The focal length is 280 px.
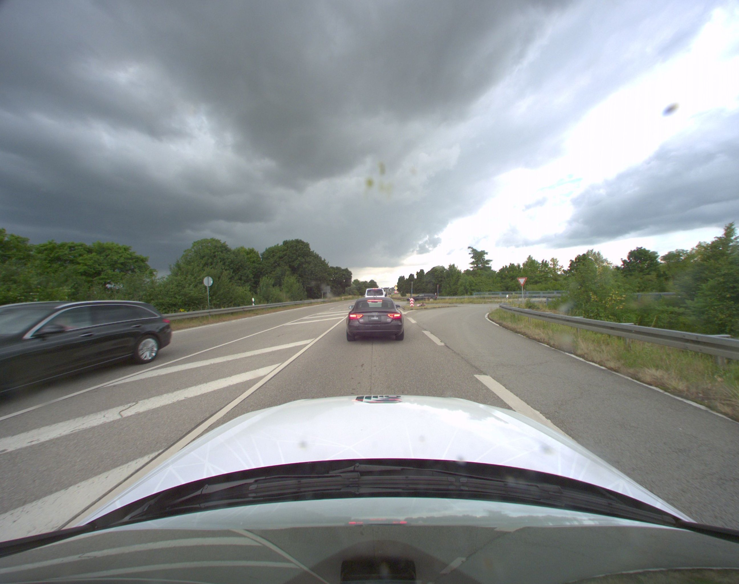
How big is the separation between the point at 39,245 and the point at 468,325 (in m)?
46.5

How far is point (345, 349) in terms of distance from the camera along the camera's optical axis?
7.57 metres

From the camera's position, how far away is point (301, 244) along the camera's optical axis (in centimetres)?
5256

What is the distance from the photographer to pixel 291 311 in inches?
991

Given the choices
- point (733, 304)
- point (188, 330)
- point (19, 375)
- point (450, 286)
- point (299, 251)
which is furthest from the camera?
point (450, 286)

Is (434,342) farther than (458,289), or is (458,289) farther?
(458,289)

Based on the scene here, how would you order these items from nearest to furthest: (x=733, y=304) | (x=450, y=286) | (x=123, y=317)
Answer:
1. (x=123, y=317)
2. (x=733, y=304)
3. (x=450, y=286)

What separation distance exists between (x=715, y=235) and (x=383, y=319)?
116ft

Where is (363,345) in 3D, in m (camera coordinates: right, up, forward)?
(-0.33, -1.59, 8.01)

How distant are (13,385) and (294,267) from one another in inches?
1990

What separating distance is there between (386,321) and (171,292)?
558 inches

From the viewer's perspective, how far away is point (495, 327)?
11773 mm

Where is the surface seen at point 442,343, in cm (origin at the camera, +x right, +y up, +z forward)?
(199, -154, 811)

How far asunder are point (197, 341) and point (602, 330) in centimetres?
1192

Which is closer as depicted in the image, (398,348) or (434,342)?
(398,348)

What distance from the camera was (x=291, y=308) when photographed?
28.6m

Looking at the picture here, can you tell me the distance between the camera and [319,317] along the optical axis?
59.2 ft

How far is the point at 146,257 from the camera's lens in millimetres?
37777

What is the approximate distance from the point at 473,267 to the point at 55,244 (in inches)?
2383

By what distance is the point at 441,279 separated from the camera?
75909mm

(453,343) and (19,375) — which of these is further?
(453,343)

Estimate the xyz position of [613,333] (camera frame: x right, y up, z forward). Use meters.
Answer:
(5.60, -1.00, 6.48)

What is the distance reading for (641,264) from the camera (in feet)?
156
